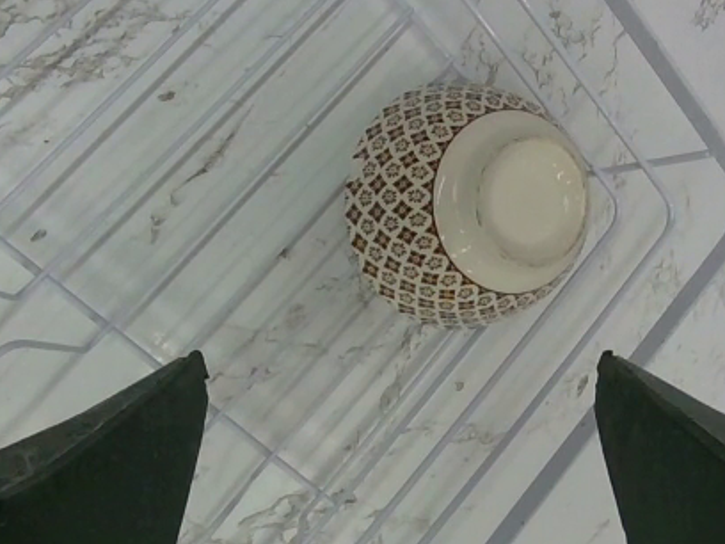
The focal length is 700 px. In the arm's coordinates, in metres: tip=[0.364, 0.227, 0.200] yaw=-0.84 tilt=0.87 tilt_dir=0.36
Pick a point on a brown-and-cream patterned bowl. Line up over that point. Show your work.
Brown-and-cream patterned bowl: pixel (468, 187)
Spot straight below the gripper: (238, 299)
Offset right in the image ≈ 0.072 m
Offset up in the image ≈ 0.047 m
Image right, in the arm's axes = (cos(yaw), sin(yaw)) = (cos(-0.84), sin(-0.84)) = (0.667, -0.745)
Image up, in the arm's axes = (-sin(yaw), cos(yaw)) = (0.745, 0.667)
Move = offset right × image right + offset up × image up = 0.072 × (0.667, -0.745) + 0.047 × (0.745, 0.667) = (0.083, -0.022) m
New position = tip + move = (0.364, 0.227) + (0.083, -0.022) = (0.447, 0.205) m
Distance to move = √(0.083² + (-0.022)²) = 0.086 m
Lined up before moving (within 0.02 m)? 0.086 ≥ 0.02, so no
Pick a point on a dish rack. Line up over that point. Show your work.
Dish rack: pixel (119, 64)
Spot straight below the gripper: (238, 299)
Offset right in the image ≈ -0.049 m
Offset up in the image ≈ 0.100 m
Image right, in the arm's axes = (cos(yaw), sin(yaw)) = (cos(-0.84), sin(-0.84)) = (0.667, -0.745)
Image up, in the arm's axes = (-sin(yaw), cos(yaw)) = (0.745, 0.667)
Move = offset right × image right + offset up × image up = -0.049 × (0.667, -0.745) + 0.100 × (0.745, 0.667) = (0.042, 0.103) m
New position = tip + move = (0.364, 0.227) + (0.042, 0.103) = (0.406, 0.330) m
Distance to move = √(0.042² + 0.103²) = 0.111 m
Lined up before moving (within 0.02 m)? 0.111 ≥ 0.02, so no
